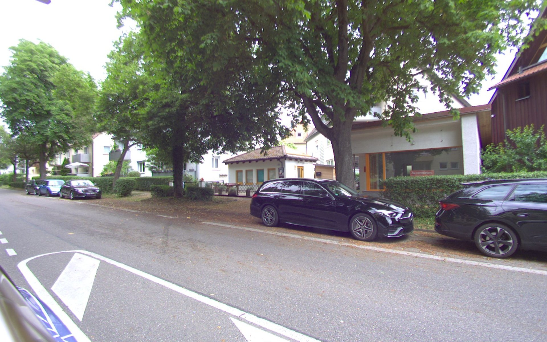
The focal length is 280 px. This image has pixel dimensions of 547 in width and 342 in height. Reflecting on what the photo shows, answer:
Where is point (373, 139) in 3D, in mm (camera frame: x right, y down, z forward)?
(5377, -1542, 14657)

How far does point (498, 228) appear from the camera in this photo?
526cm

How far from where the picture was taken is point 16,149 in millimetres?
37658

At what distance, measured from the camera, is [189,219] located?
1009 cm

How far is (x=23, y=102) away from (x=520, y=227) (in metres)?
38.8

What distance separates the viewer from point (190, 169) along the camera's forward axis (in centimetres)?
2796

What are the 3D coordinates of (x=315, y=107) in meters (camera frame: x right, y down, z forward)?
(1.79, -2.36, 11.01)

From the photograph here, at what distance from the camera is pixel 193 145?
778 inches

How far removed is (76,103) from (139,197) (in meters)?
7.97

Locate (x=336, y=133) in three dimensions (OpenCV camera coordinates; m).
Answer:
(2.44, -1.28, 10.30)

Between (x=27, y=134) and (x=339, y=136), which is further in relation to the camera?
(x=27, y=134)

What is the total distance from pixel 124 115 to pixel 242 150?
7.26 metres

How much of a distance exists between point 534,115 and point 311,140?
26.1 m

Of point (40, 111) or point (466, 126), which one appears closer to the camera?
point (466, 126)

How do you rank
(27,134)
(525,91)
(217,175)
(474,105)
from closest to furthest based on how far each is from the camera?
1. (474,105)
2. (525,91)
3. (217,175)
4. (27,134)

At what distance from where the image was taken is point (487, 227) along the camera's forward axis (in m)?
5.17

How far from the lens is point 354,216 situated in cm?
681

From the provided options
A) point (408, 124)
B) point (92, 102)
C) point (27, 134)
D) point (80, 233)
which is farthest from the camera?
point (27, 134)

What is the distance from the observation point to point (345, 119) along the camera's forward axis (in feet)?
28.8

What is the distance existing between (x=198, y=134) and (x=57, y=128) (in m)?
23.3

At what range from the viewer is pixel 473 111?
37.7ft

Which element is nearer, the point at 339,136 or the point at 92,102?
the point at 339,136

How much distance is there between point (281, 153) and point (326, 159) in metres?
10.8
